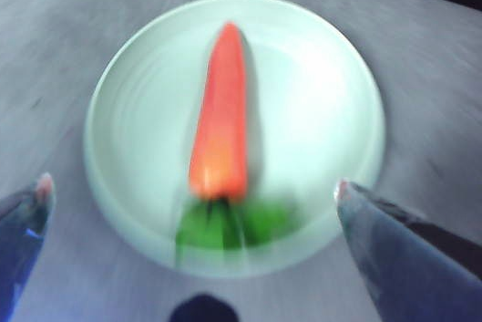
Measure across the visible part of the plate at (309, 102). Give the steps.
Physical size: about 20.2 cm
Edge pixels: (147, 256), (318, 15)
Size in pixels = sqrt((318 - 147)^2 + (256 - 15)^2) = 296 px
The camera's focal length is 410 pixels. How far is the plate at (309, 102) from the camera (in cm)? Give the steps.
Depth = focal length * physical size / size in pixels = 410 * 20.2 / 296 = 28.0 cm
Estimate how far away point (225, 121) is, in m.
0.264
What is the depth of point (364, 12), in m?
0.313
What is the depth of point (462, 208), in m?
0.251
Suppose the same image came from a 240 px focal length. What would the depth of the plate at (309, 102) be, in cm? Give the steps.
Depth = focal length * physical size / size in pixels = 240 * 20.2 / 296 = 16.4 cm
